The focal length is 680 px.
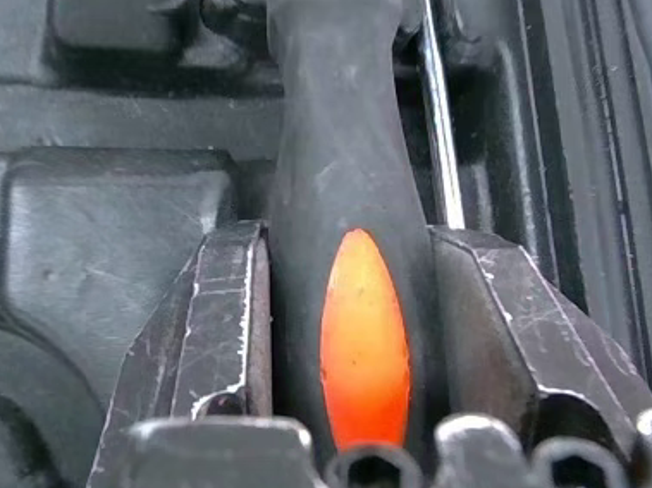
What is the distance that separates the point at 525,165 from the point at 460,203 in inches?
0.54

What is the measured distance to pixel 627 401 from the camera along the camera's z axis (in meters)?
0.063

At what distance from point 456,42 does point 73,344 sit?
0.084 metres

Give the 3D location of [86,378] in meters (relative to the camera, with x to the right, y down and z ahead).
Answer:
(-0.032, 0.018, 0.092)

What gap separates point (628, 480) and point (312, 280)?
0.131 feet

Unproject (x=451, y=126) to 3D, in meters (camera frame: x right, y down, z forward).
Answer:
(0.023, -0.021, 0.122)

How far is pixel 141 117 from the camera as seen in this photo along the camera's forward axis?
0.378ft

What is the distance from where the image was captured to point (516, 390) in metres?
0.065

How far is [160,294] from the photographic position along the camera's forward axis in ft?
0.318

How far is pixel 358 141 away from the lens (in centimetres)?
8.6

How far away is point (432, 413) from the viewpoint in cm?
8.1

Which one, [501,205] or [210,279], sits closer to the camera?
[210,279]

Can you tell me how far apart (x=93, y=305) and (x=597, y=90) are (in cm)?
9.2

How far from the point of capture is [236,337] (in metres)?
0.067

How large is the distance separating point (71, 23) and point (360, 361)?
2.82 inches

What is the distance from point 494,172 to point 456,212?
0.012m

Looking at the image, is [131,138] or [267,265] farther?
[131,138]

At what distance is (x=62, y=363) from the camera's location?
9.3cm

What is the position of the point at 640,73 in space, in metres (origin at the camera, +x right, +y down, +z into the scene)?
(0.057, -0.031, 0.123)

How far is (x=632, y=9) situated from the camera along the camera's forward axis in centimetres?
12.7
